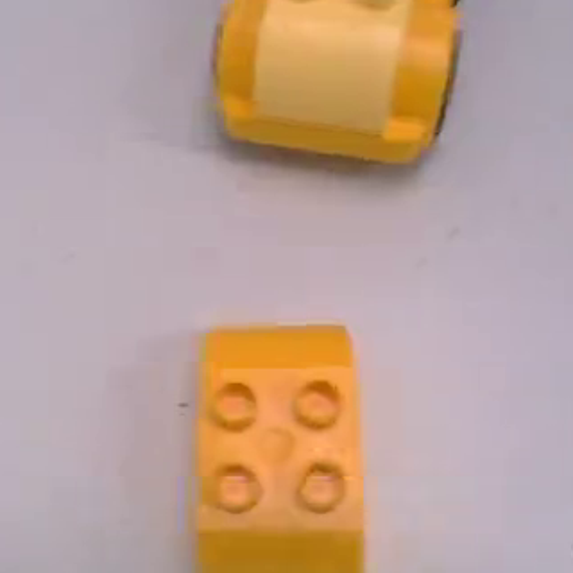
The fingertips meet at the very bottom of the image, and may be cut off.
To reach the yellow curved block at (337,43), the hand has to go right.
Ignoring sideways offset, the yellow curved block at (337,43) is ahead of the fingertips along the tool axis by 9.5 centimeters.
For the jaws to point directly at the yellow curved block at (337,43), the camera frame direction is up.
